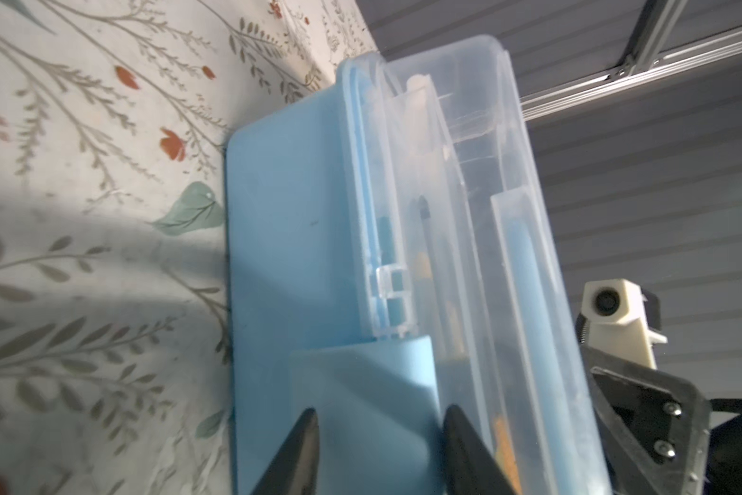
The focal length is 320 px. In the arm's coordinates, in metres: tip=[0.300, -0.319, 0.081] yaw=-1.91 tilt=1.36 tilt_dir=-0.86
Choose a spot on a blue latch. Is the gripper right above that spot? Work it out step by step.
Blue latch: pixel (356, 377)
Where the gripper would land: (201, 435)
Gap right in the picture ≈ -0.013 m, after correcting for the viewing angle (in raw pixels, the point is right of the landing spot)
Gap up in the picture ≈ 0.011 m
Picture right, in the arm's axes = (cos(yaw), sin(yaw)) = (cos(-1.91), sin(-1.91)) = (-0.333, -0.943)
Picture up, in the arm's axes = (-sin(yaw), cos(yaw)) = (0.943, -0.333)
Move = gap right · picture right + gap up · picture up = -0.013 · (-0.333, -0.943) + 0.011 · (0.943, -0.333) = (0.015, 0.009) m
Target = tip + move = (0.300, -0.319) + (0.015, 0.009) = (0.315, -0.310) m
Length of the move = √(0.015² + 0.009²) = 0.017 m
Lined up (within 0.02 m)? 0.017 < 0.02, so yes
